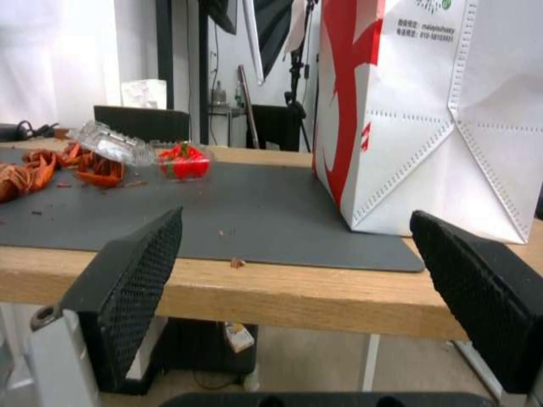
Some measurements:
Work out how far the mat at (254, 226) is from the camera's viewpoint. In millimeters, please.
294 mm
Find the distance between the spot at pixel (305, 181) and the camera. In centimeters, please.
47.9 cm
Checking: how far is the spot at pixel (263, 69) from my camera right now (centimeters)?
132.1 cm
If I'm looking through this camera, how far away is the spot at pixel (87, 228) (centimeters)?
26.9 cm
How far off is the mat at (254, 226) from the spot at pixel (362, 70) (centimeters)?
16.3 cm
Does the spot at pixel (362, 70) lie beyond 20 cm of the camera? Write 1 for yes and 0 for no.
1
